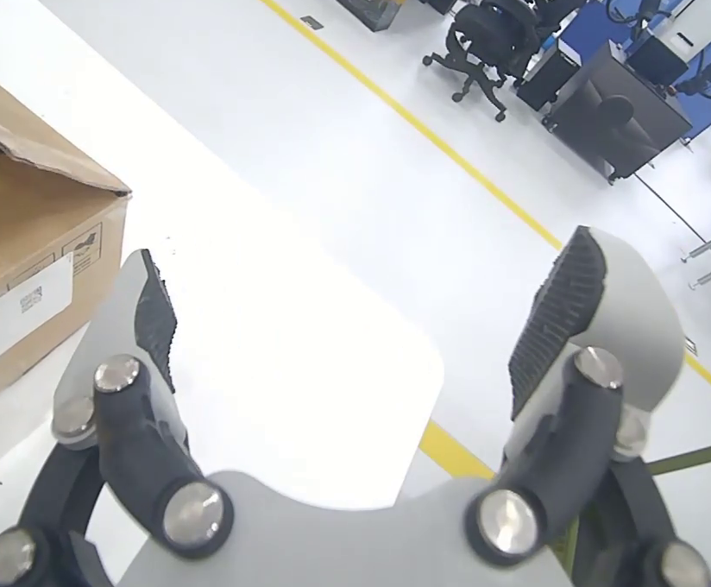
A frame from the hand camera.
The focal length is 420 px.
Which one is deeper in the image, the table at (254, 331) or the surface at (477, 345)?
the surface at (477, 345)
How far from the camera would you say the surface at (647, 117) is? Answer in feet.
about 9 ft
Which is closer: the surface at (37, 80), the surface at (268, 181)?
the surface at (37, 80)
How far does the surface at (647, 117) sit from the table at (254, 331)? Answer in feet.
about 11 ft
